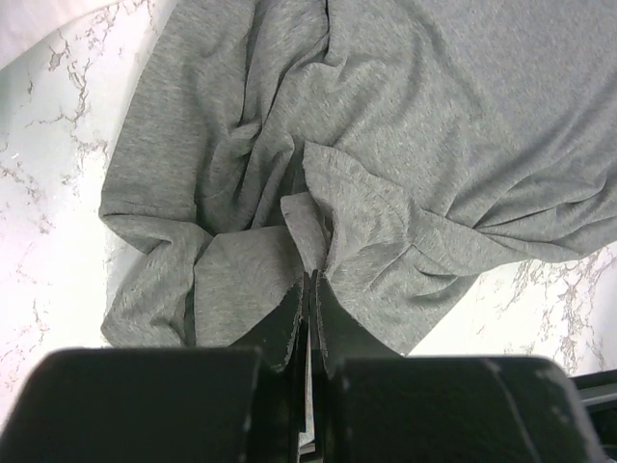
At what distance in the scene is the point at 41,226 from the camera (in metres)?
0.235

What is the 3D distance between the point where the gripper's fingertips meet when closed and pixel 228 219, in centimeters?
14.2

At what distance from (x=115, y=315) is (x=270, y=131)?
16.4 cm

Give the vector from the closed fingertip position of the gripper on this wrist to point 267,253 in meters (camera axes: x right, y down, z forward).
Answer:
(-0.028, -0.005, 0.097)

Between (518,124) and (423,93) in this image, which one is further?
(518,124)

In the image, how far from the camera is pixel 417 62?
0.313 m

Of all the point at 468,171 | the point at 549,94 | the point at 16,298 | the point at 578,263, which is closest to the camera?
the point at 16,298

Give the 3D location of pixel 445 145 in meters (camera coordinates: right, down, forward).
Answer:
(0.119, -0.079, 0.340)

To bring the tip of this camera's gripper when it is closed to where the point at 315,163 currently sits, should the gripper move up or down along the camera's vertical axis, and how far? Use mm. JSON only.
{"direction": "up", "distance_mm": 68}

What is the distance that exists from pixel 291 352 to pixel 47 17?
0.780ft

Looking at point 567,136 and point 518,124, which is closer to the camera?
point 518,124

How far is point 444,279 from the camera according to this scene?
347 mm

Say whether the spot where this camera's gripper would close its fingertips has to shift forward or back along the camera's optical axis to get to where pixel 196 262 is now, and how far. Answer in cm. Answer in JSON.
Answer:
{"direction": "forward", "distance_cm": 10.9}

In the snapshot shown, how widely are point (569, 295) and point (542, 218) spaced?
0.139 meters

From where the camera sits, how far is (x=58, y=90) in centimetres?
22.6

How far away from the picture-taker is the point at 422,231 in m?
0.327

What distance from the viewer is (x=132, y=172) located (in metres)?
0.249

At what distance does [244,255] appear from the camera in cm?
25.0

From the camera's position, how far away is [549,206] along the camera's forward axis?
14.77 inches

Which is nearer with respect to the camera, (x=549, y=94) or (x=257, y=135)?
(x=257, y=135)

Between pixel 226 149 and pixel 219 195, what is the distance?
0.106 feet

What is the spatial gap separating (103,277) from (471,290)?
333mm

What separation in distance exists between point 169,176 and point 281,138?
82 millimetres

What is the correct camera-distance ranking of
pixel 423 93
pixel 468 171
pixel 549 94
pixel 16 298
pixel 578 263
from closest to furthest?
pixel 16 298, pixel 423 93, pixel 468 171, pixel 549 94, pixel 578 263

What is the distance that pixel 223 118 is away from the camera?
26.0 centimetres

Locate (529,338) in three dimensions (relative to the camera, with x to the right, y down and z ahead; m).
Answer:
(0.251, 0.122, 0.435)

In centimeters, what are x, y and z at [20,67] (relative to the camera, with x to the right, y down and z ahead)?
(-17.0, -9.6, 21.7)
